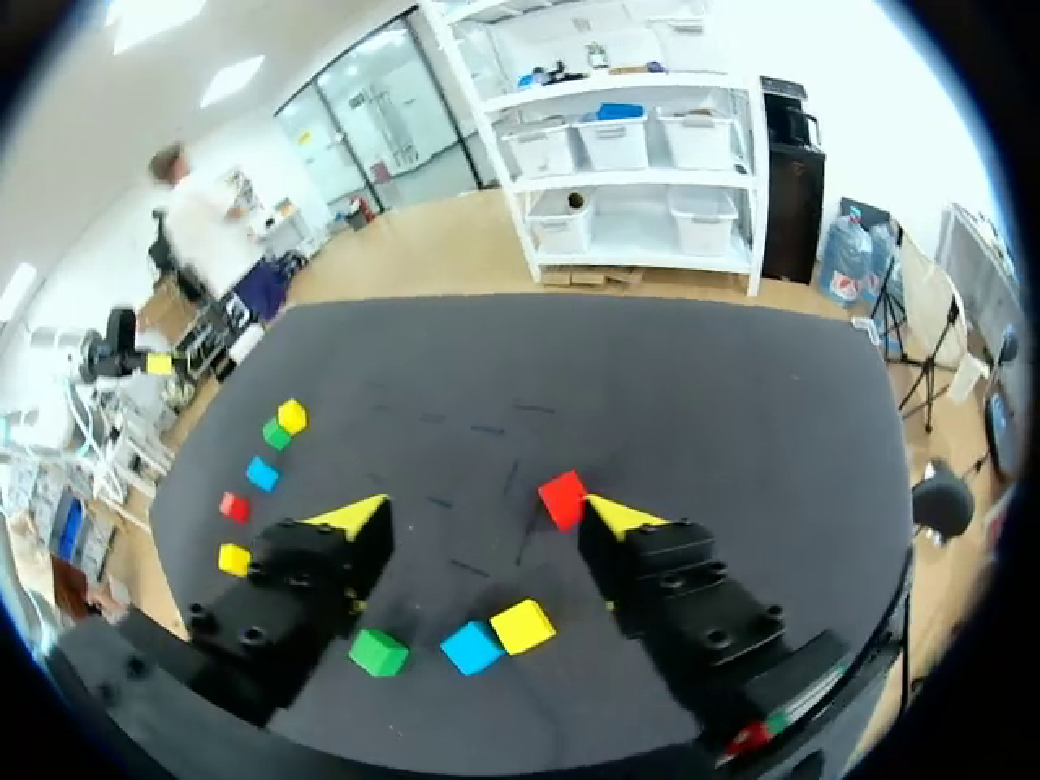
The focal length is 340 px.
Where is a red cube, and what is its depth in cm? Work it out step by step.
Location: (561, 494)
Edge pixels: (549, 511), (585, 491)
Size in the image = √((585 − 549)² + (511 − 491)²) = 41 px
Physical size ≈ 2.9 cm
Distance from the camera = focal length × physical size ÷ size in the image = 340 × 2.9 ÷ 41 = 24.0 cm
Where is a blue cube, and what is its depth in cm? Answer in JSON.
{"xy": [472, 649], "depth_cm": 17.4}
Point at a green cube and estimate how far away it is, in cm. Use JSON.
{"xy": [377, 650], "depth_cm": 18.4}
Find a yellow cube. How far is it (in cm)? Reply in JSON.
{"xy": [522, 626], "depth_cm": 17.9}
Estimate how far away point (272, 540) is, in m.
0.064
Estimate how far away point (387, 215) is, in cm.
373.5
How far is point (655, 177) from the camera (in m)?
1.084
